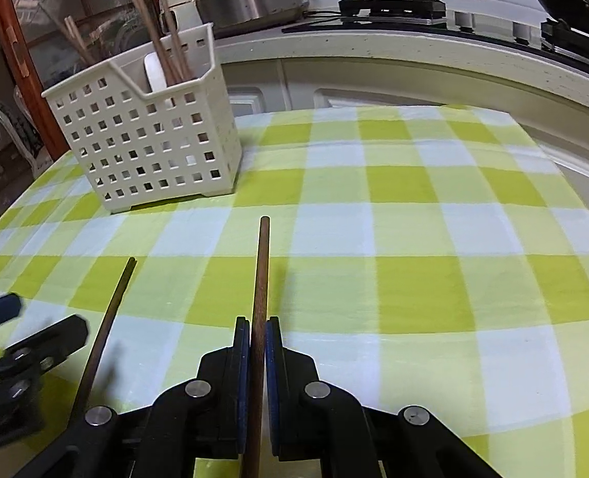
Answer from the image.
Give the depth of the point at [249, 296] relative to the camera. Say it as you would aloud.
Seven inches.
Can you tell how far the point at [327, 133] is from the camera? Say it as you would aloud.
Fourteen inches.
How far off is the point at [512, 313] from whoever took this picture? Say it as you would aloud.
Six inches.
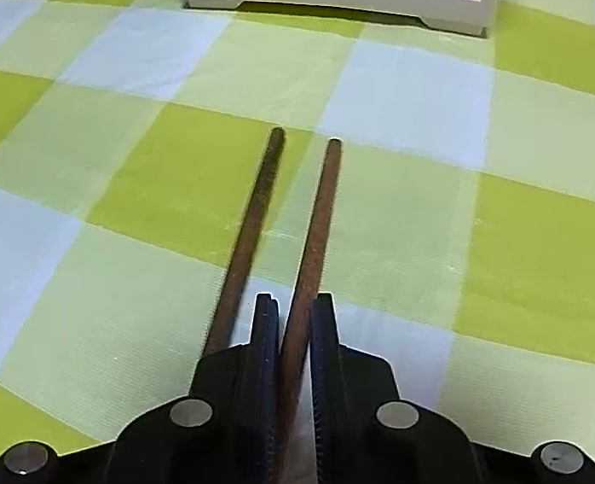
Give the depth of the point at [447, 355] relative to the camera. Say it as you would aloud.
Five inches.
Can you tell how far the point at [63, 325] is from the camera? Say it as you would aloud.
Five inches.
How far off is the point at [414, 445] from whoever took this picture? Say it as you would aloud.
Three inches.
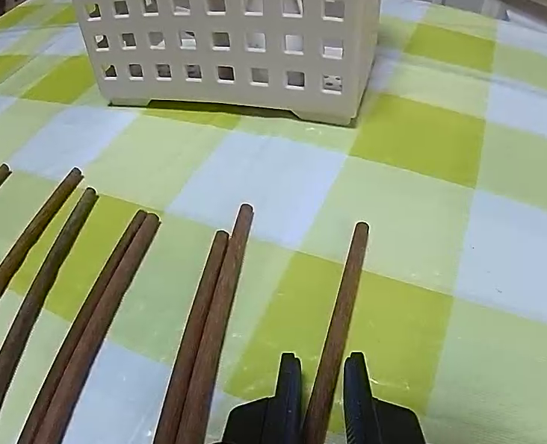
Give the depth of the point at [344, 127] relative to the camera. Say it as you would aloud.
Eight inches.
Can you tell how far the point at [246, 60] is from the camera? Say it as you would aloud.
Eight inches.
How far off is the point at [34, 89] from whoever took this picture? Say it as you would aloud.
Eleven inches.
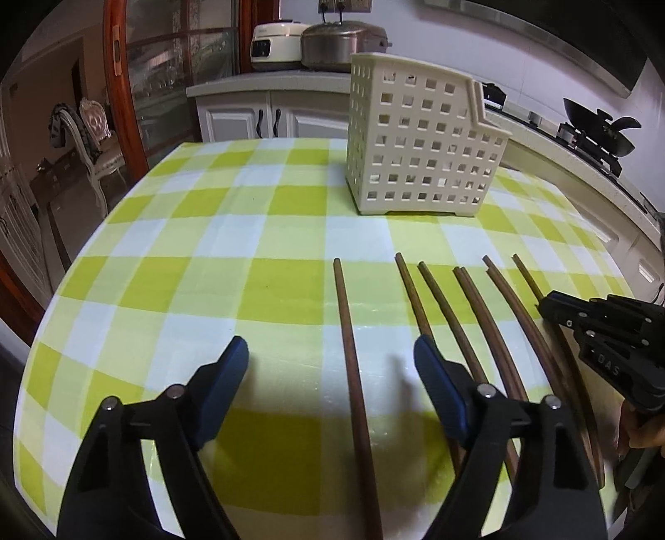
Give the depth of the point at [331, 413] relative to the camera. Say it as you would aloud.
Five inches.
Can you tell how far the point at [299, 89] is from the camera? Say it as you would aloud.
Twenty-two inches.
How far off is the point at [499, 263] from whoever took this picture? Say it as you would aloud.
Eight inches.
